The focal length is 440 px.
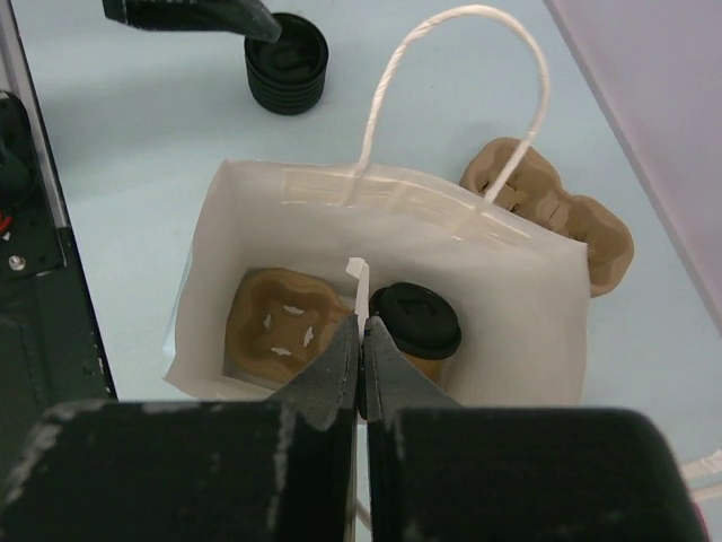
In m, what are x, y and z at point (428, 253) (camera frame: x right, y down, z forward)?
(0.048, -0.016, 0.340)

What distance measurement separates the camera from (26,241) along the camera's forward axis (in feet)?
1.433

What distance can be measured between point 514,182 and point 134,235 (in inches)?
17.23

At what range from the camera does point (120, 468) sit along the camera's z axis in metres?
0.031

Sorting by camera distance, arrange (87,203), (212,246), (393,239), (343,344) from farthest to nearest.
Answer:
(87,203)
(393,239)
(212,246)
(343,344)

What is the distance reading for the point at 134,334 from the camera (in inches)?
17.34

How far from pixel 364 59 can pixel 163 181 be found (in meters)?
0.299

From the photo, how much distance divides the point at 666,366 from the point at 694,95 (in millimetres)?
337

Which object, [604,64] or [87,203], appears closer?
[87,203]

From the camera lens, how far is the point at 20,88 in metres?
0.480

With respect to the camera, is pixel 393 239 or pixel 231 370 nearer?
pixel 393 239

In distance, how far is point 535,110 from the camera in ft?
1.988

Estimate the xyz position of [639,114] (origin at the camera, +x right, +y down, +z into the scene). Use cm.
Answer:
(38.4, -22.4, 61.4)

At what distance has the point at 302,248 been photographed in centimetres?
38.2

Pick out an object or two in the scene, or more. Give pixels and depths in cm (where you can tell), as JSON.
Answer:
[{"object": "black lid", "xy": [415, 320], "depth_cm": 37.9}, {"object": "tan paper cup", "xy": [426, 363]}, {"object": "brown carrier", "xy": [281, 322], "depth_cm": 46.0}, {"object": "open white paper bag", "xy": [507, 304], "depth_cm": 32.0}, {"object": "thin white wrapped straw", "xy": [362, 296]}]

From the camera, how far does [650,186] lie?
617 mm

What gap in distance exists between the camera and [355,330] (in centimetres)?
12.5

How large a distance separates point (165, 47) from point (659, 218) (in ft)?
2.235
